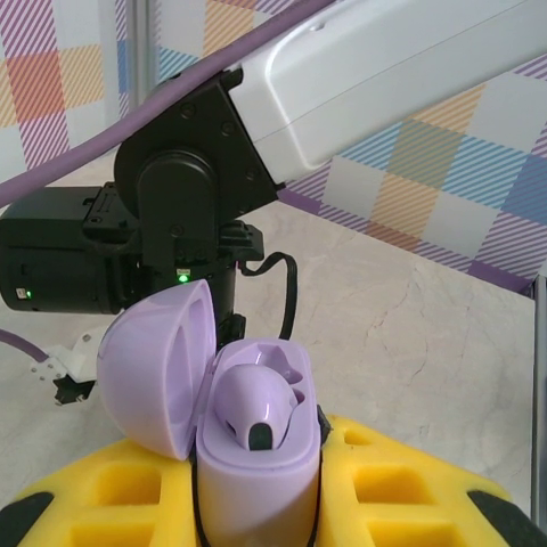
> State whether the earbud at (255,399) lies to the right or left of the lilac charging case at (164,386) as seen in the image.
Right
> Do you think the earbud is too wide for the gripper fingers if they open to 30 mm?
No
